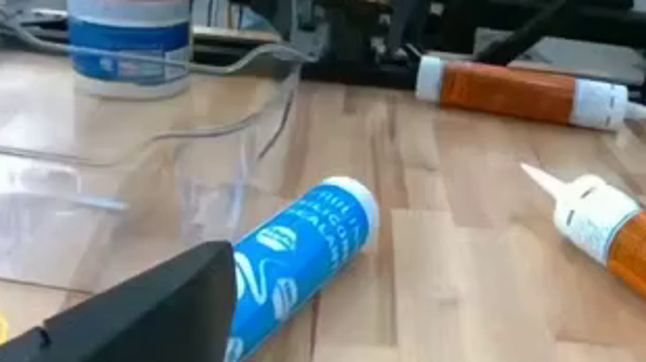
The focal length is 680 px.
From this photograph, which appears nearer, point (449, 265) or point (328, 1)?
point (449, 265)

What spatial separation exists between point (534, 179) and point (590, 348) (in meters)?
0.202

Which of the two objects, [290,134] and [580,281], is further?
[290,134]

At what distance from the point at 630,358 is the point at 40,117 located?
0.481m

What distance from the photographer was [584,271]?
1.337 feet

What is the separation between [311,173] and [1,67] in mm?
340

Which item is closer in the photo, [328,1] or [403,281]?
[403,281]

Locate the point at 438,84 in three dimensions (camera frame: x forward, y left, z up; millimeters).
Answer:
(686, -120, 100)

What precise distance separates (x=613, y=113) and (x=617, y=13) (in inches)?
8.50

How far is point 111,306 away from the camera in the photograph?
0.085m

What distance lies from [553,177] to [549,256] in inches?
5.25

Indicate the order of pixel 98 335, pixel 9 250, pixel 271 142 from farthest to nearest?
pixel 271 142 > pixel 9 250 > pixel 98 335

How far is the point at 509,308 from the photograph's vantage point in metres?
0.374

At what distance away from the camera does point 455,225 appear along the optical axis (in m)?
0.459

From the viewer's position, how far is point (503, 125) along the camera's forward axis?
2.071ft

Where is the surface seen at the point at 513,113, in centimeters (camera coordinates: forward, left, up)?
(67.5, -19.7, 7.0)

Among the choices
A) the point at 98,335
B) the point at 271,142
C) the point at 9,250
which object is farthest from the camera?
the point at 271,142

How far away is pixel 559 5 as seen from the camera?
73.6cm

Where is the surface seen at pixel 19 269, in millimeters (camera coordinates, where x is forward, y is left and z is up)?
(374, 153, -45)

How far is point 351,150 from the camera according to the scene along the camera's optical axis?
0.559 meters

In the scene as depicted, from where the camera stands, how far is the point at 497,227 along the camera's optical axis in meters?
0.455

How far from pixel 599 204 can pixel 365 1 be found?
1.215 feet

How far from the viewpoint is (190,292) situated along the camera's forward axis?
0.093 m
